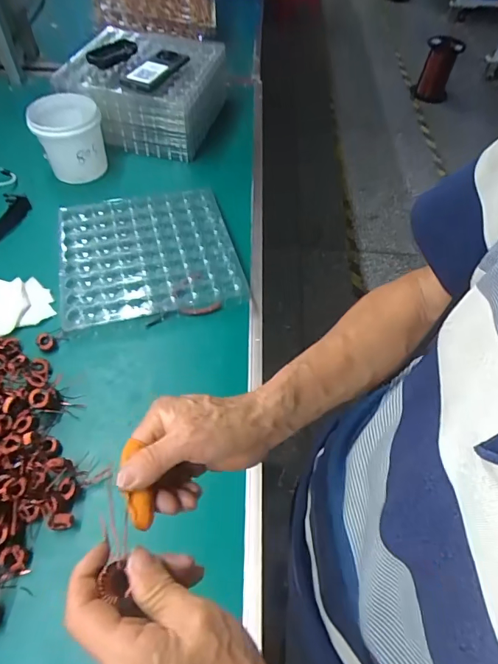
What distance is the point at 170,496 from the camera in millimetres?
302

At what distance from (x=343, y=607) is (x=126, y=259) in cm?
57.1

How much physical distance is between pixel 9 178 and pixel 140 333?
449 mm

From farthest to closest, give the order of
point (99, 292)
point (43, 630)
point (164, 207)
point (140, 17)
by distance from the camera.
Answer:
1. point (140, 17)
2. point (164, 207)
3. point (99, 292)
4. point (43, 630)

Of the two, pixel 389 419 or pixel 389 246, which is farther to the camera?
pixel 389 246

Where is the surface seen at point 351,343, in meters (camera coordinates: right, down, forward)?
(0.090, 0.010, 0.374)

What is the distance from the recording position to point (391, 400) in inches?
13.08

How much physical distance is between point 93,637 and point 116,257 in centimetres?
58.3

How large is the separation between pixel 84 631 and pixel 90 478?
1.017 feet

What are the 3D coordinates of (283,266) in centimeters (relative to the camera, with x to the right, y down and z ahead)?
(13.7, -26.3, 169.4)

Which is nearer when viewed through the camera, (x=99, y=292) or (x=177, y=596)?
(x=177, y=596)

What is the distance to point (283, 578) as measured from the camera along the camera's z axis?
102.8 cm

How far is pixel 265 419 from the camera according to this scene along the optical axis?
32.2 cm

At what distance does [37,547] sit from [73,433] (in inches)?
5.27

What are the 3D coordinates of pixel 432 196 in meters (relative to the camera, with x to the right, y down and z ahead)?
(0.151, -0.111, 0.349)

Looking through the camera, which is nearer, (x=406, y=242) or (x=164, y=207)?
(x=164, y=207)

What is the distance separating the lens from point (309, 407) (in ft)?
1.16

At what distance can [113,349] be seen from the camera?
629 millimetres

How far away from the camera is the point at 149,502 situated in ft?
0.95

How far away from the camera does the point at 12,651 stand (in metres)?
0.43

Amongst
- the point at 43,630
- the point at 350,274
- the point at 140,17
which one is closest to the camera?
the point at 43,630

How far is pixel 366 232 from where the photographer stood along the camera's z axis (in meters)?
1.82

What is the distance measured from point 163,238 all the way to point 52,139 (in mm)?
276
